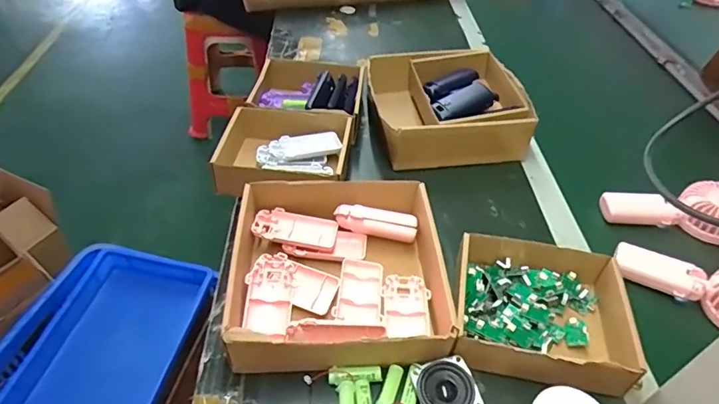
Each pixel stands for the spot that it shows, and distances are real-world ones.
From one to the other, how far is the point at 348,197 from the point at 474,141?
0.212 m

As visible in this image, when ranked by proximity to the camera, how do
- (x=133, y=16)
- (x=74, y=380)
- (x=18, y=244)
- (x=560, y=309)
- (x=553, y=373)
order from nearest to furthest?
1. (x=553, y=373)
2. (x=560, y=309)
3. (x=74, y=380)
4. (x=18, y=244)
5. (x=133, y=16)

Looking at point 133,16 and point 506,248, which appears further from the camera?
point 133,16

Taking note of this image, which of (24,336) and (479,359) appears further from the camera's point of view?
(24,336)

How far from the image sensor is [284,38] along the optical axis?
915 mm

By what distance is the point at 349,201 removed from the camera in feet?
1.837

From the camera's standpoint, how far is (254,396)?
0.437 m

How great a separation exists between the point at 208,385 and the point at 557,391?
30.8cm

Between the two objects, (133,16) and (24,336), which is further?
(133,16)

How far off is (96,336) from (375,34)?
0.796 meters

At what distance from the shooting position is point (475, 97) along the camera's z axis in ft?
2.277

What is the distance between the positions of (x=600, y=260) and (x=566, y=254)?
0.036 meters

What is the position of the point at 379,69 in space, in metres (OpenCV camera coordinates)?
(0.033, -0.213, 0.760)

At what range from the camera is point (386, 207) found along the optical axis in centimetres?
56.7

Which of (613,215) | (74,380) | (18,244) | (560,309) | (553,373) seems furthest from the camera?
(18,244)

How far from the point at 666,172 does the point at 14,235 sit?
1.463 metres

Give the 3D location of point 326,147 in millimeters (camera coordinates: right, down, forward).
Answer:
(-46, -75, 656)

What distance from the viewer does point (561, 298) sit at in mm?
501

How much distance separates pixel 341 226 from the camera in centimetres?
55.9

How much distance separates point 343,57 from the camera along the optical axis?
2.968 feet

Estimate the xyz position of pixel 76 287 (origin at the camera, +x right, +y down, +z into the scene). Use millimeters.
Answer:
(-551, 166, 920)

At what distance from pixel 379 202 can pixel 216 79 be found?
1517 millimetres

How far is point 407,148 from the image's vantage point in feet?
2.099
